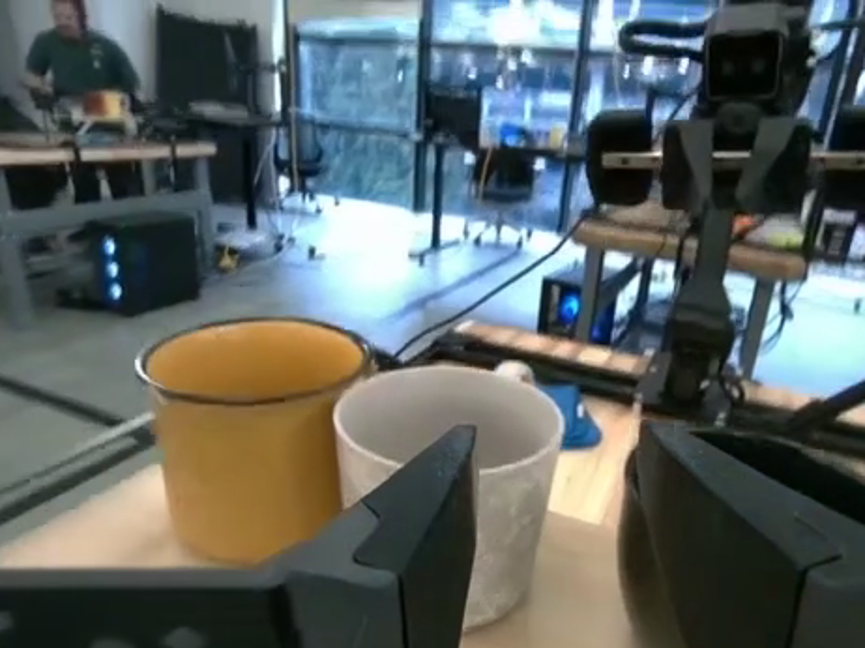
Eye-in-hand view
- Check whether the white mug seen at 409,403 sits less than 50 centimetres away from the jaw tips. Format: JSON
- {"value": true}
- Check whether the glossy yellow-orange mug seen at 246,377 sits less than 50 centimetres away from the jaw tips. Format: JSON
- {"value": true}
